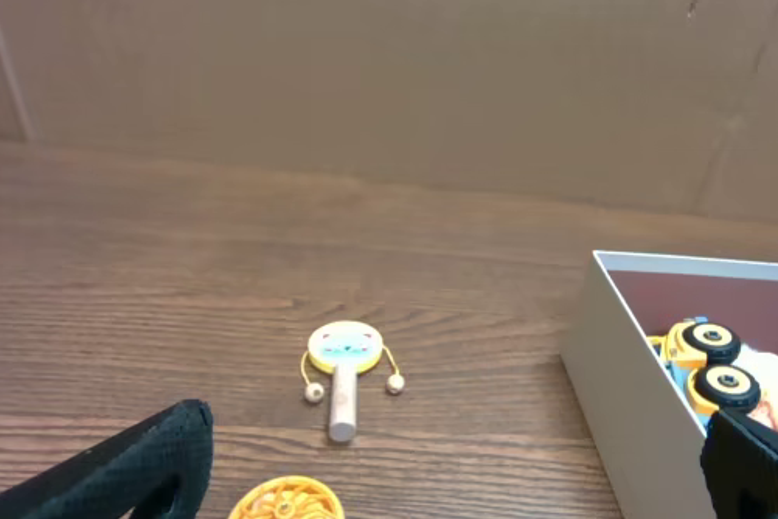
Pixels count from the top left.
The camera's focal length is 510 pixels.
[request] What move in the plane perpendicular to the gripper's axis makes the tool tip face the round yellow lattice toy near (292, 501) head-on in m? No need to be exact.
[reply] 0.08 metres left, then 0.13 metres down
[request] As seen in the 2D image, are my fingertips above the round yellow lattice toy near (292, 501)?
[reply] yes
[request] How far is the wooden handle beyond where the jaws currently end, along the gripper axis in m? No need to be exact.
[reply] around 0.17 metres
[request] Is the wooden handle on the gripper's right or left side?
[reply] left
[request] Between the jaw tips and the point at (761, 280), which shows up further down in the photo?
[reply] the jaw tips
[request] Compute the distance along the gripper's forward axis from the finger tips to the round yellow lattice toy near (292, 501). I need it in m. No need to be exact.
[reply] around 0.08 metres
